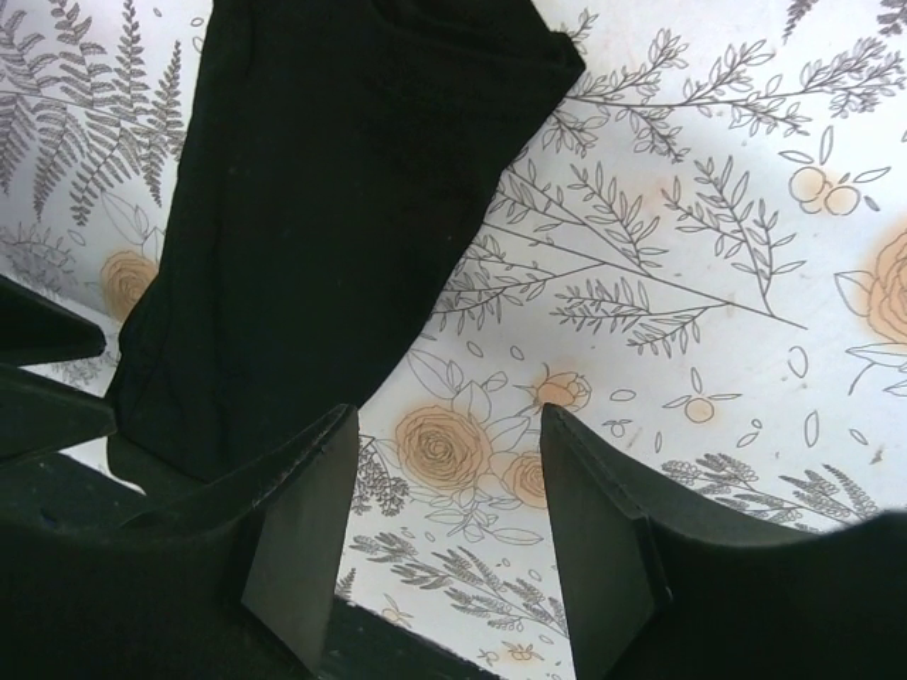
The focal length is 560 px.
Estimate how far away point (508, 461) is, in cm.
21.8
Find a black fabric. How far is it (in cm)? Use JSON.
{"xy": [357, 126], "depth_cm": 17.9}
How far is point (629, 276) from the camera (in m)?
0.179
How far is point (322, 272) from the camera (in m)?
0.202
